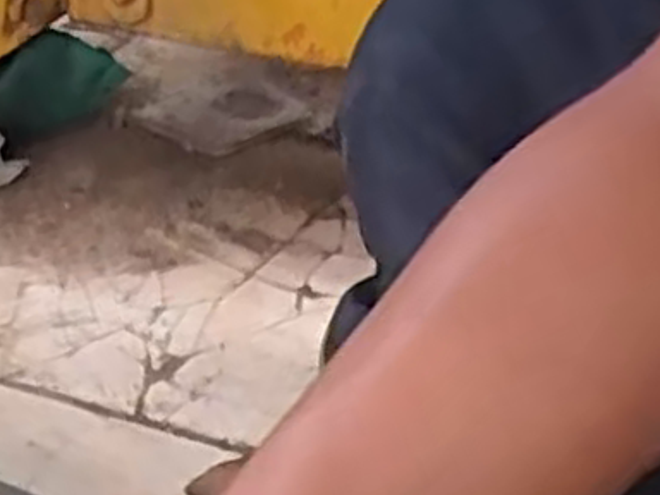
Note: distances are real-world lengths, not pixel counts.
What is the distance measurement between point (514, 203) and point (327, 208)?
0.497 m

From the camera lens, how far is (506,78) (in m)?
0.475

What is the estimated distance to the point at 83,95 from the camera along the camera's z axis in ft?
2.895

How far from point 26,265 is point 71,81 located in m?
0.192

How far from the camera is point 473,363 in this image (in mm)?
330

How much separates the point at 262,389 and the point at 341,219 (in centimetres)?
22.0

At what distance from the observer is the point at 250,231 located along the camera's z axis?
80.7cm

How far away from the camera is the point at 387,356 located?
13.19 inches

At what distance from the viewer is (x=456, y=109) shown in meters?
0.475

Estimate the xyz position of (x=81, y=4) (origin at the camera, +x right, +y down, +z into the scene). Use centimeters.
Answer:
(-18.3, -18.1, 84.6)

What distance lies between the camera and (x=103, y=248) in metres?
0.769

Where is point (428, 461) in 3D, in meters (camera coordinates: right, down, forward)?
(0.025, 0.056, 0.325)

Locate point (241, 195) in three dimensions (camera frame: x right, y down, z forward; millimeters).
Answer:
(-65, -38, 857)

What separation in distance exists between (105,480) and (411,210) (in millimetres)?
200

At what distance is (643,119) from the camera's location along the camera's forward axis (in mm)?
346

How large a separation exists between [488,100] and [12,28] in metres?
0.423

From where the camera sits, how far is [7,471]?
55.4 centimetres

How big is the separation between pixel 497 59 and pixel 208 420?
0.249 metres
